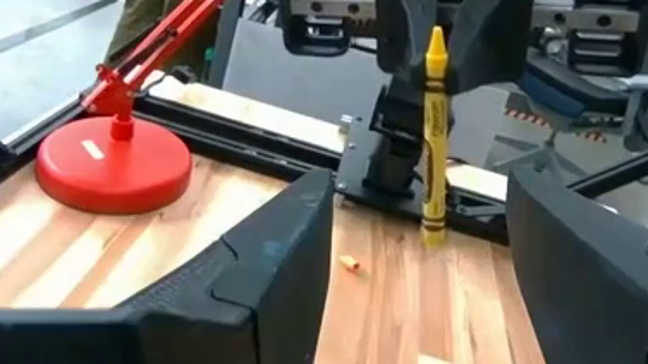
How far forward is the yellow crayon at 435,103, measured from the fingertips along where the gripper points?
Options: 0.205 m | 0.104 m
0.104 m
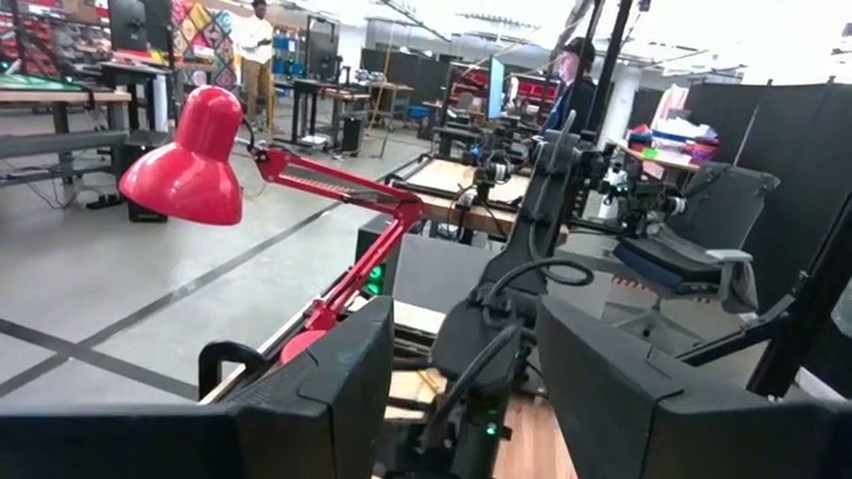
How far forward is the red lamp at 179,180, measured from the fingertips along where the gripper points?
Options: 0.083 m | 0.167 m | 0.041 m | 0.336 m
0.336 m
